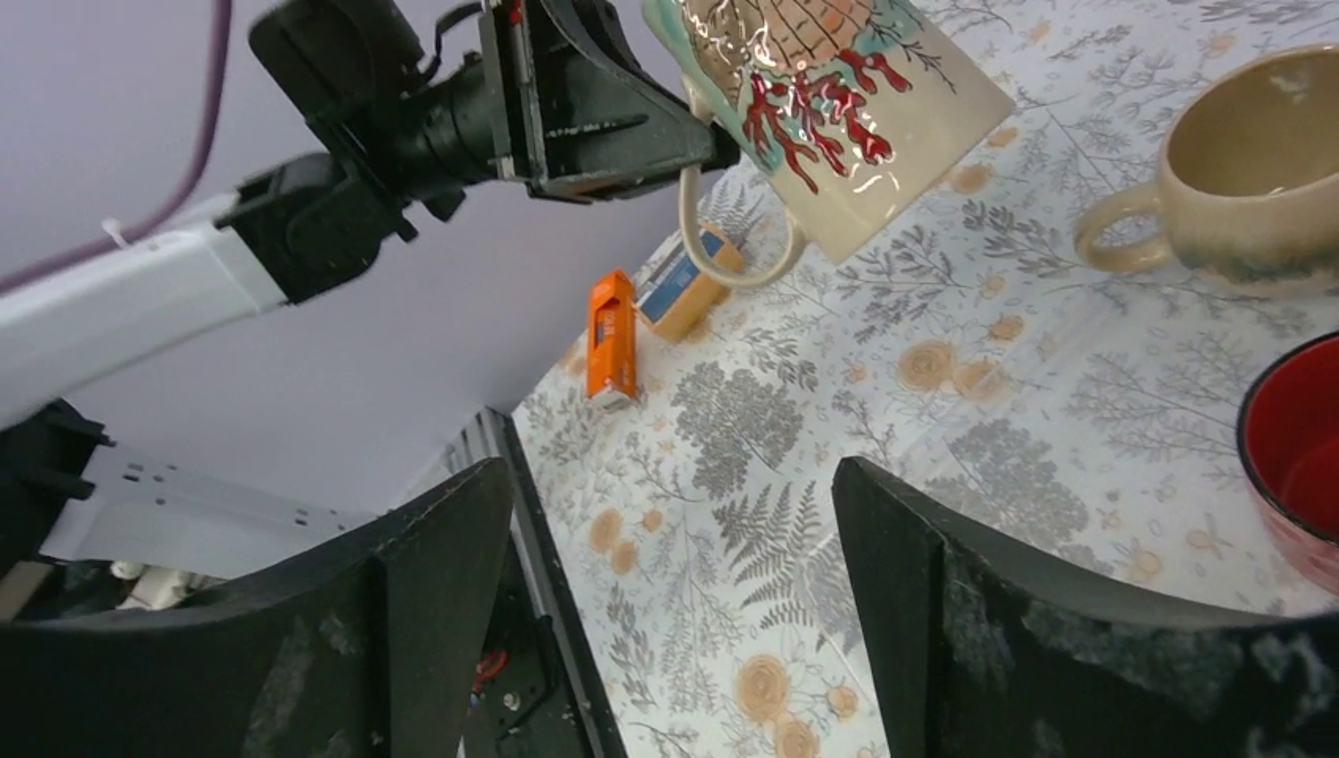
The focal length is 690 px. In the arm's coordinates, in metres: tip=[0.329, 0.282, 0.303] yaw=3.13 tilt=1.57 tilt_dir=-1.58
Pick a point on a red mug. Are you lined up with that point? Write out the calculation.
Red mug: at (1290, 406)
Where the gripper would land if lowered straight down: (1051, 730)
Error right in the image ≈ 0.138 m
Error up in the image ≈ 0.084 m
Image right, in the arm's axes = (cos(yaw), sin(yaw)) = (cos(3.13), sin(3.13)) = (-1.000, 0.012)
Image up, in the arm's axes = (-sin(yaw), cos(yaw)) = (-0.012, -1.000)
Move = error right · image right + error up · image up = 0.138 · (-1.000, 0.012) + 0.084 · (-0.012, -1.000) = (-0.139, -0.082) m
Target = tip + move = (0.329, 0.282) + (-0.139, -0.082) = (0.190, 0.200) m
Length of the move = √((-0.139)² + (-0.082)²) = 0.161 m
Lined up (within 0.02 m)? 0.161 ≥ 0.02, so no
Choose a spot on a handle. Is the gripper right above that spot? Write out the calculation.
Handle: at (1136, 256)
Where the gripper would land if lowered straight down: (1051, 730)
Error right in the image ≈ 0.127 m
Error up in the image ≈ 0.207 m
Image right, in the arm's axes = (cos(yaw), sin(yaw)) = (cos(3.13), sin(3.13)) = (-1.000, 0.012)
Image up, in the arm's axes = (-sin(yaw), cos(yaw)) = (-0.012, -1.000)
Move = error right · image right + error up · image up = 0.127 · (-1.000, 0.012) + 0.207 · (-0.012, -1.000) = (-0.129, -0.205) m
Target = tip + move = (0.329, 0.282) + (-0.129, -0.205) = (0.200, 0.077) m
Length of the move = √((-0.129)² + (-0.205)²) = 0.242 m
Lined up (within 0.02 m)? 0.242 ≥ 0.02, so no
